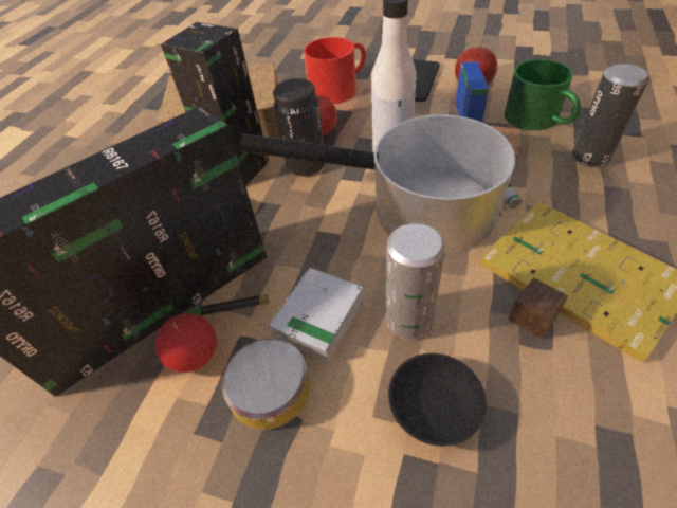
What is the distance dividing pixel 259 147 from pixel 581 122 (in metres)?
0.533

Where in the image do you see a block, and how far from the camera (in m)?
(537,307), 0.458 m

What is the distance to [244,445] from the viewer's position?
0.427m

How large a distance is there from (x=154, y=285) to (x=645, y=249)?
1.914 feet

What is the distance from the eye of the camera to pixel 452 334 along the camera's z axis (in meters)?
0.488

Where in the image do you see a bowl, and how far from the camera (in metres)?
[437,399], 0.438 metres

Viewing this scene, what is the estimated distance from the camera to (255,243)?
1.809 feet

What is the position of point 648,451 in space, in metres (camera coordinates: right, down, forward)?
(0.279, 0.177, 0.398)

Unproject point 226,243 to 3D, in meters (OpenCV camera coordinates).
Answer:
(-0.131, -0.012, 0.518)

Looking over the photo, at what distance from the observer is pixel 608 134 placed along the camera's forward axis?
60.5cm

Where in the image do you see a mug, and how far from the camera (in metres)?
(333, 71), 0.769 metres

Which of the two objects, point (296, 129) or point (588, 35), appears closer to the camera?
point (296, 129)

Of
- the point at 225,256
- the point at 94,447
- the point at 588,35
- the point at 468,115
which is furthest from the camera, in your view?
the point at 588,35

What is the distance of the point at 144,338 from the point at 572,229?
539 millimetres

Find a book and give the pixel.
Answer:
(591, 277)

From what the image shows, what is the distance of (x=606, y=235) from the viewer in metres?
0.549

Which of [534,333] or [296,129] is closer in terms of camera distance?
[534,333]

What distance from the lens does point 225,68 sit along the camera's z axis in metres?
0.562

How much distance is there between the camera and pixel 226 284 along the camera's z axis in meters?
0.558

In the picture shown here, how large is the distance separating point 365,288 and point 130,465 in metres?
0.304

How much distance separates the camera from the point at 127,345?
1.647ft
